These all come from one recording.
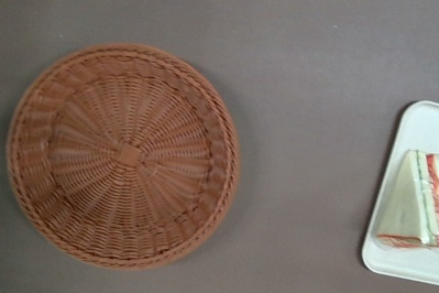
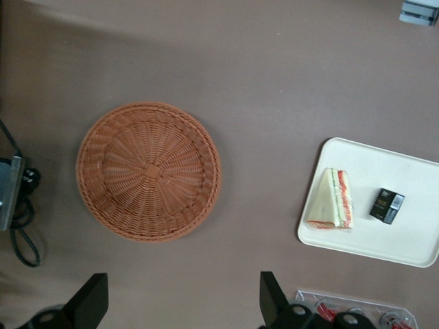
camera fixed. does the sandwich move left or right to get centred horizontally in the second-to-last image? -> Left
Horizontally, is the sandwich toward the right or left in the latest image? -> Right
